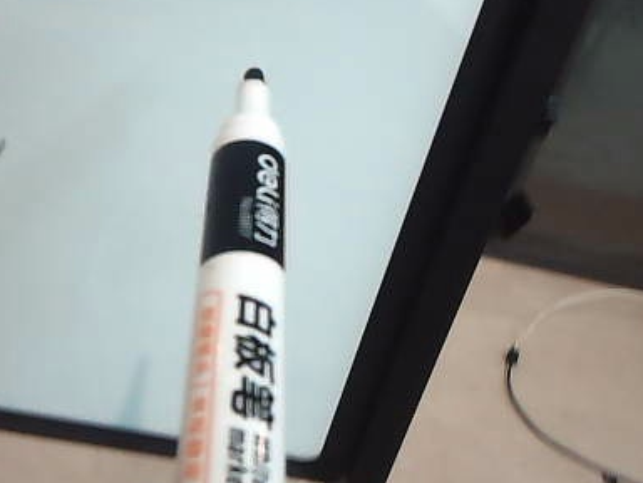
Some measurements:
From the viewpoint of this photo, the whiteboard at x=121, y=29 is 31 centimetres away.
Depth comparison of the pen at x=240, y=314 and the point at x=164, y=341: the farther is the point at x=164, y=341.
Relative to the camera, the point at x=200, y=114 sits at a depth of 33 centimetres.
